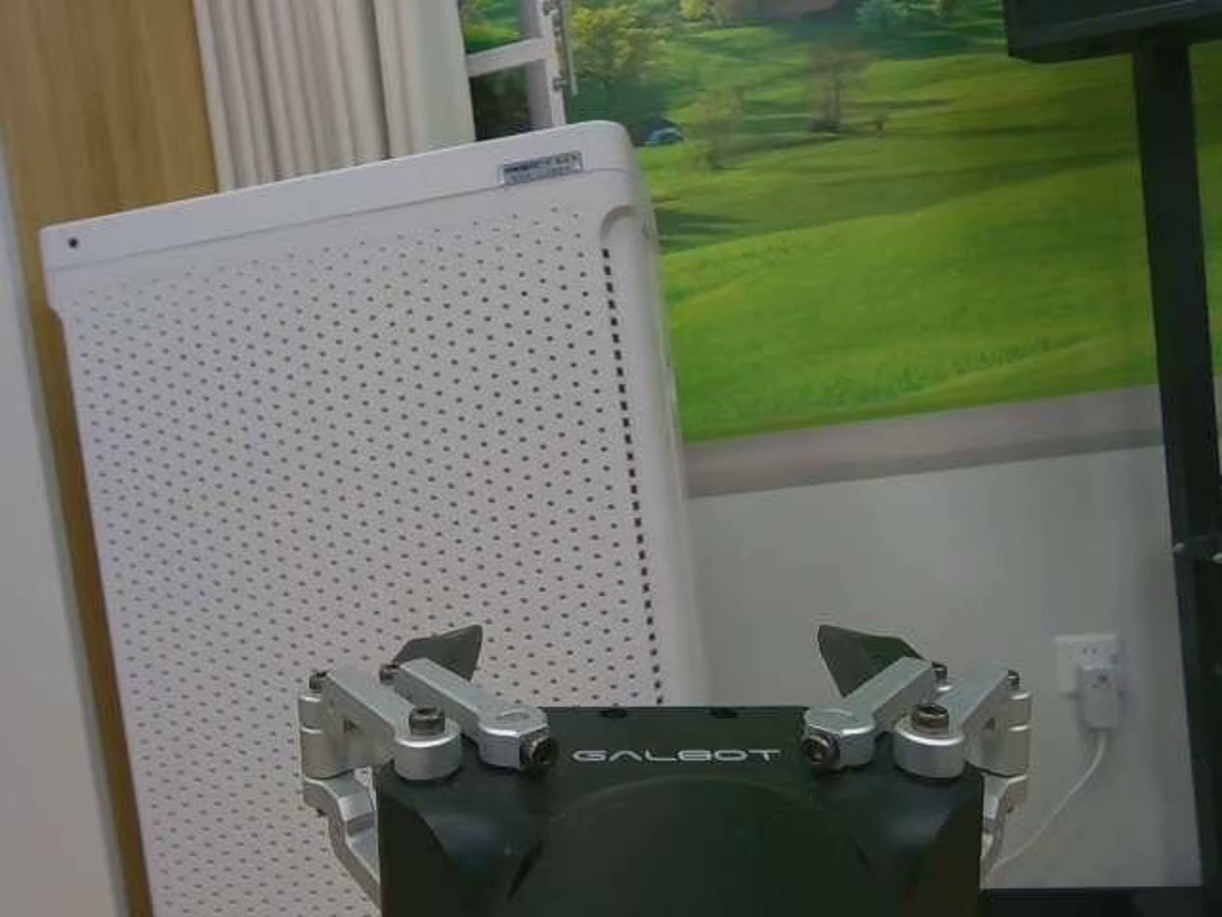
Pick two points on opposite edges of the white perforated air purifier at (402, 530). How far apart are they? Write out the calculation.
Real size ≈ 55.1 cm
Edges: (105, 582), (681, 483)
Size in the image = √((681 − 105)² + (582 − 483)²) = 584 px
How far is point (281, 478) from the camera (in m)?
0.67
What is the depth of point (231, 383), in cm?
67.2
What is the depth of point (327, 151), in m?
1.03
